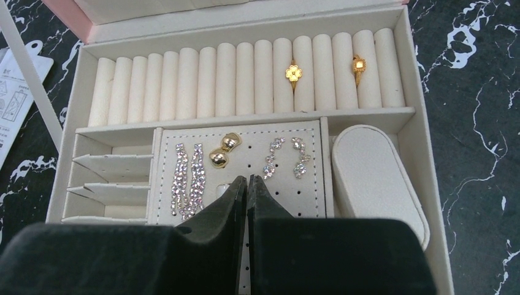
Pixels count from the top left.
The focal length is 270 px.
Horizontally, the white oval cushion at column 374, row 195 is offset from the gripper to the right.
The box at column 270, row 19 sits 4.3 in from the gripper's fingertips.
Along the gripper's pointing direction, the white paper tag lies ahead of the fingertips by 6.3 in.
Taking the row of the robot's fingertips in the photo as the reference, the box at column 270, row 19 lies above it.
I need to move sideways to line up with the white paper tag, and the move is 10.5 in to the left.
